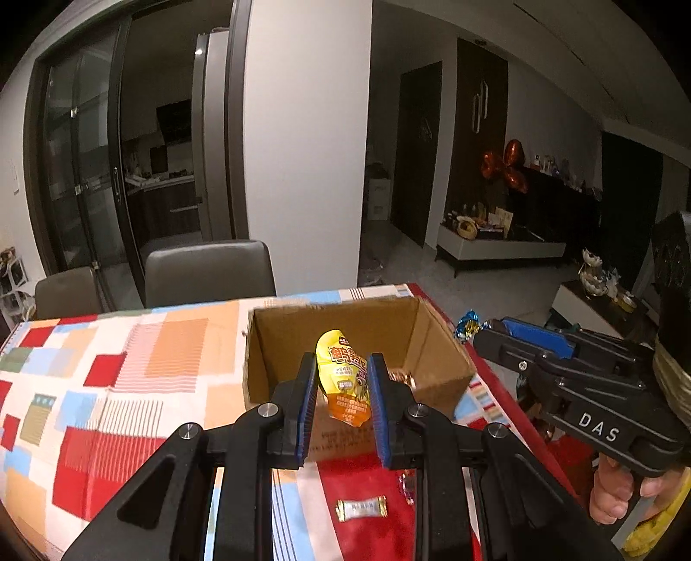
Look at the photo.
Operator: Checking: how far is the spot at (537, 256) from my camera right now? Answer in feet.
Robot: 8.0
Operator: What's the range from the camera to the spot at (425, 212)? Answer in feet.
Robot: 8.7
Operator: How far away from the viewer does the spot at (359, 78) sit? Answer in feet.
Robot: 3.1
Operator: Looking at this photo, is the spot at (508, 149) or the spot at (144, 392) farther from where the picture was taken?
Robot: spot at (508, 149)
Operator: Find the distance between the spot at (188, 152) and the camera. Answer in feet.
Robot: 8.9
